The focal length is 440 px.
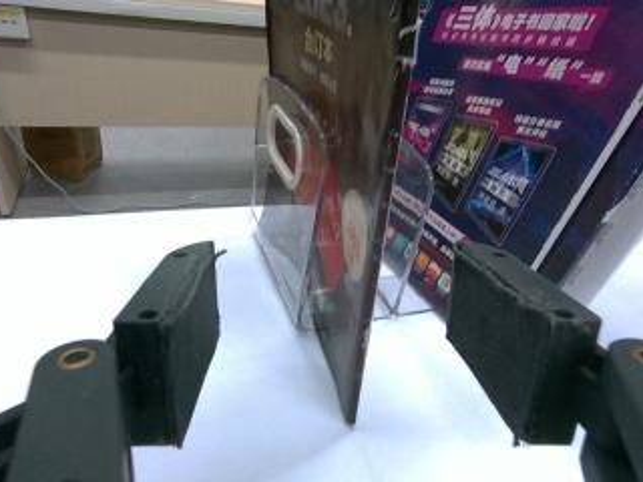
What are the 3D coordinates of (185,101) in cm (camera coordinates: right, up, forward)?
(-46.8, 48.2, 147.8)

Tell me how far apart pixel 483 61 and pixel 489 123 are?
0.153ft

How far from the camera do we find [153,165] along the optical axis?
1974 mm

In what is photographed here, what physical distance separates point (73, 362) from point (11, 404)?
0.754ft

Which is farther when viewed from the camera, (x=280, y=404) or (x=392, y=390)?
(x=392, y=390)

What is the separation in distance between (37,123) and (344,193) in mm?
1503

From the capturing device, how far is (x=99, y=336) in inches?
11.17

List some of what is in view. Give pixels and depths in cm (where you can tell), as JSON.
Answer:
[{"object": "dark book", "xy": [356, 181], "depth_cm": 20.1}, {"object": "clear divider", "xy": [290, 201]}, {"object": "purple cover", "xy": [499, 121], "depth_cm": 30.7}]

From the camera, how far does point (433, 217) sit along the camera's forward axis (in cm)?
35.8

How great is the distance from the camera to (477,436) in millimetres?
265

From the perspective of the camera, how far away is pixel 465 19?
332mm

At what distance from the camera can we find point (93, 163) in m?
1.84

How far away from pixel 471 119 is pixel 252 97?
4.448ft

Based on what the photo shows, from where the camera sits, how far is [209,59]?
1430 mm

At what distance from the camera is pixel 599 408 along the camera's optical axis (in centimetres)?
6.8

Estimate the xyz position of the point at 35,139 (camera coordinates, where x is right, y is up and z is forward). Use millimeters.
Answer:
(-1115, 396, 1631)

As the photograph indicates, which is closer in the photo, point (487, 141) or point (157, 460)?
point (157, 460)

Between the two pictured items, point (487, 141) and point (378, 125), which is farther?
point (487, 141)
